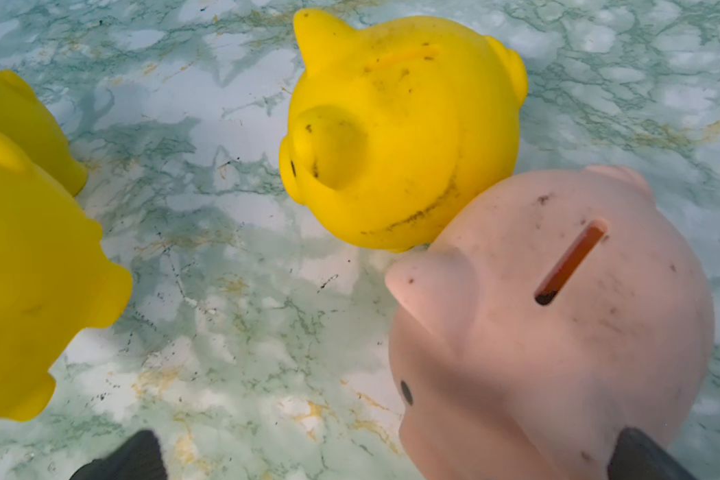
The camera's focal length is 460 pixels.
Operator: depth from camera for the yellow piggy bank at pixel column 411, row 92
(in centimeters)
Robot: Roughly 18.5 cm
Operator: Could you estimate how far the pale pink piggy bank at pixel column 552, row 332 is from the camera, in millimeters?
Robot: Roughly 127 mm
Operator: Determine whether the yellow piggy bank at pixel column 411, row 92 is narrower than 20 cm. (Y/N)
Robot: Y
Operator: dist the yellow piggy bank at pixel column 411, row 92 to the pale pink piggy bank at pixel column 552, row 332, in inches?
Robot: Roughly 3.9 in
